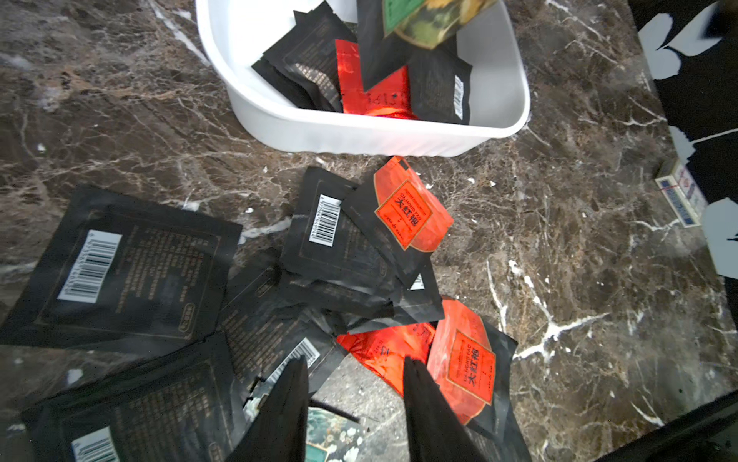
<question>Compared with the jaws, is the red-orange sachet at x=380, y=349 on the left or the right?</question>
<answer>right</answer>
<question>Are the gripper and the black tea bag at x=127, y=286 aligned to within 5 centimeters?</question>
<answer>no</answer>
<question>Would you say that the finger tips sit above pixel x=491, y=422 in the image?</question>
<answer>yes</answer>
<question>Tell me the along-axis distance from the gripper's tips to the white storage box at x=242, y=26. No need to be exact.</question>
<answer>about 18 centimeters</answer>
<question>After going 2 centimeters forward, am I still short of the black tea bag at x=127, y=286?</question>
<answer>yes</answer>
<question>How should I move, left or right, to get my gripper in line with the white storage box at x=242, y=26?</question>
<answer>left</answer>
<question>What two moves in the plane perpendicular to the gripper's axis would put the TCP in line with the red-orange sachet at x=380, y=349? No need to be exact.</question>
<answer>right by 1 centimeter / down by 6 centimeters</answer>
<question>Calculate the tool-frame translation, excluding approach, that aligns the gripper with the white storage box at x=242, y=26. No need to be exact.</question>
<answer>left by 9 centimeters / up by 13 centimeters</answer>
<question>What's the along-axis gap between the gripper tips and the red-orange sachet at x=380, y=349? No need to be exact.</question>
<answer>about 6 centimeters</answer>
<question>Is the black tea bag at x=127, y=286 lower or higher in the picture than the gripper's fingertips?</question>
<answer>higher</answer>
